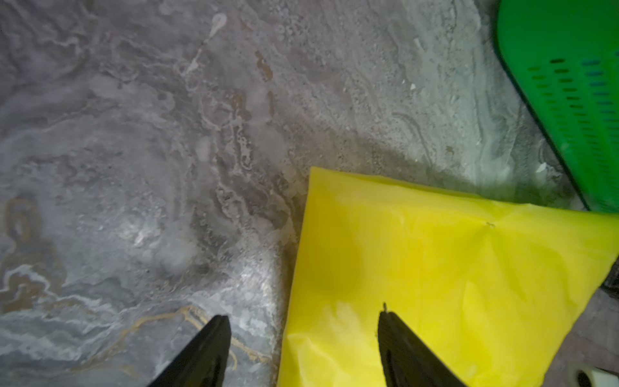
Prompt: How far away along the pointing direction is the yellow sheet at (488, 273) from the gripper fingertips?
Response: ~5.7 centimetres

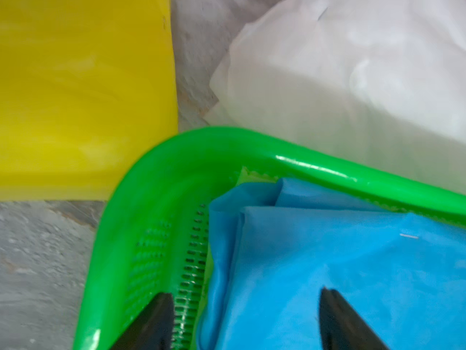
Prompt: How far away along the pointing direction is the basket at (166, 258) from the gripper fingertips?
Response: ~8.7 centimetres

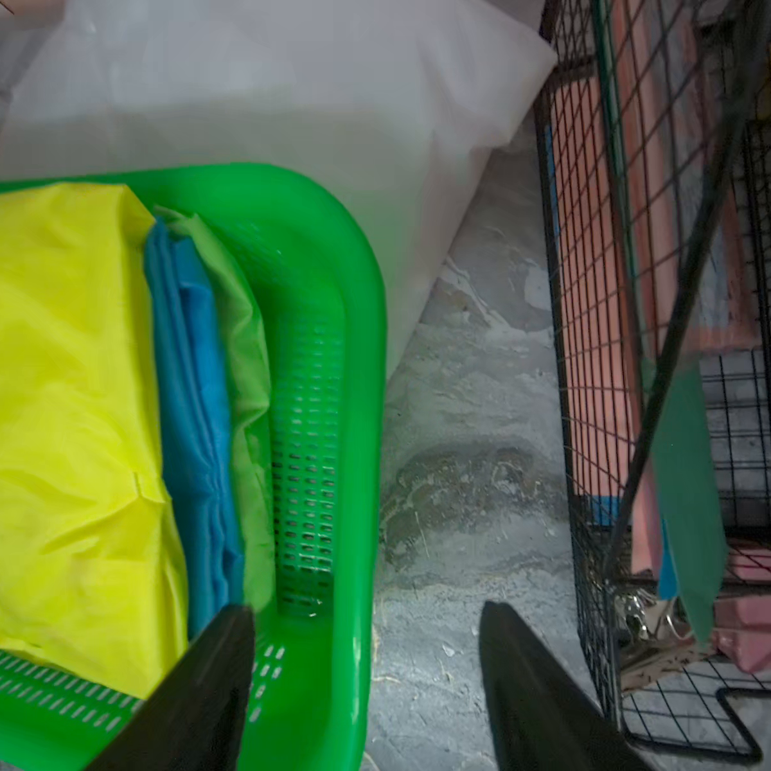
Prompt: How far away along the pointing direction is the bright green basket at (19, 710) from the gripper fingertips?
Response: ~6.4 centimetres

